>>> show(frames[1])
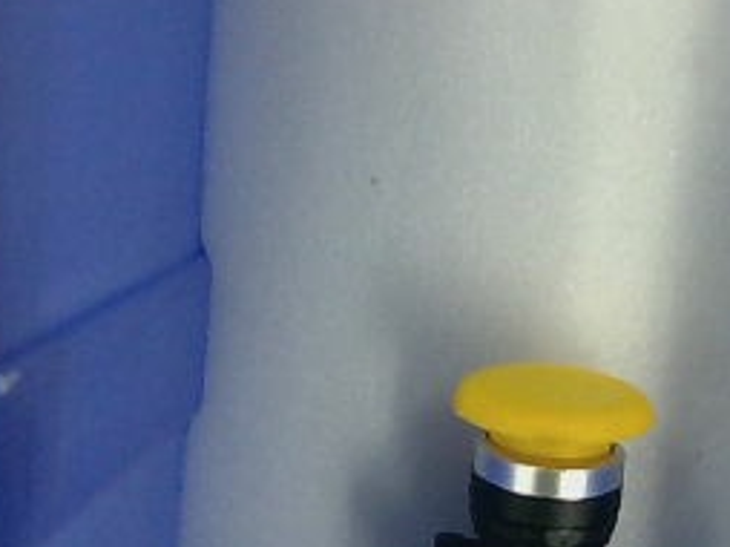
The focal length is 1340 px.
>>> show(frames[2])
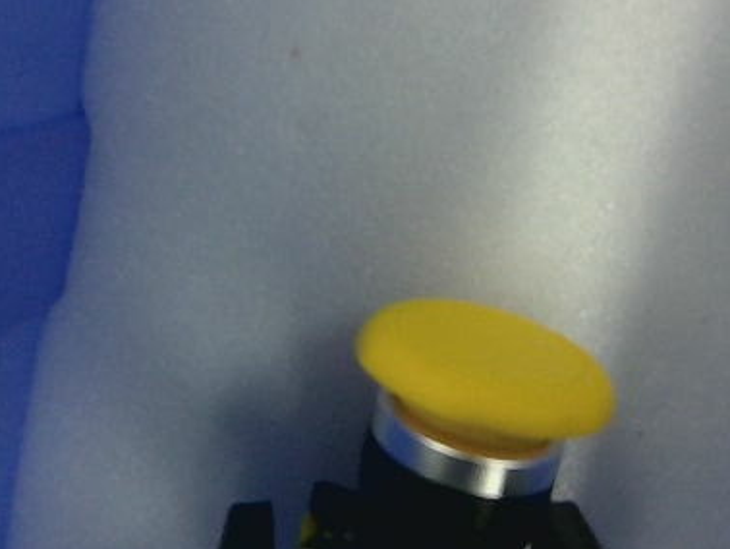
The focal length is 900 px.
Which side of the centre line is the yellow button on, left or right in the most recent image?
right
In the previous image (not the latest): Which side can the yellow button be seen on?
right
